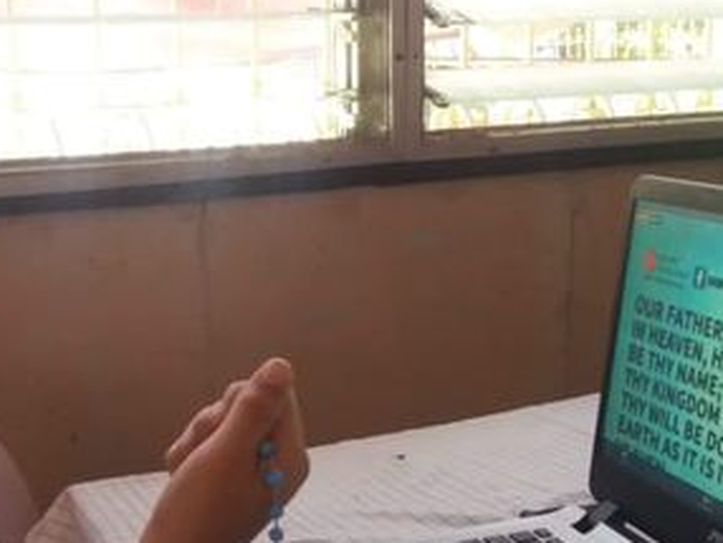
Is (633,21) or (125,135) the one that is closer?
(125,135)

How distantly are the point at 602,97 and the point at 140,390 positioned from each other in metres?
0.80

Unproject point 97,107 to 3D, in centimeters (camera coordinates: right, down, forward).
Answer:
(-33, -20, 160)

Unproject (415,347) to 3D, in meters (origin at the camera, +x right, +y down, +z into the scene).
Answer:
(0.07, 0.11, 1.81)

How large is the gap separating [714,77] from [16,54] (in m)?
1.03

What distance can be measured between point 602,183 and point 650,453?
892 mm

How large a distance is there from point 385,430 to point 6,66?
2.31ft

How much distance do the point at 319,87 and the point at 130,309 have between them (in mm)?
414

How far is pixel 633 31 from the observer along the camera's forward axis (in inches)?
77.7

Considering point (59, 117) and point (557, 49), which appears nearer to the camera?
point (59, 117)

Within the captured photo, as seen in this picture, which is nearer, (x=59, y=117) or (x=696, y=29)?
(x=59, y=117)

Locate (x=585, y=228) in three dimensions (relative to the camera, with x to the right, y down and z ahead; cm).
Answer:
(32, -6, 189)

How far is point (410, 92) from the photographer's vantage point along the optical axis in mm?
1729

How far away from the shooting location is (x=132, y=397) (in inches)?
63.9

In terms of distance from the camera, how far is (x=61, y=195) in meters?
1.54

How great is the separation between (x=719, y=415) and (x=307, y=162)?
822mm

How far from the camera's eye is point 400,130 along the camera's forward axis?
173 centimetres

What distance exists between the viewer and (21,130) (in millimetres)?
1573

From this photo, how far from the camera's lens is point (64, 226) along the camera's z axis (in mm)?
1550

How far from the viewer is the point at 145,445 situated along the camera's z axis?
164 centimetres

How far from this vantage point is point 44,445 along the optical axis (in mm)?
1580
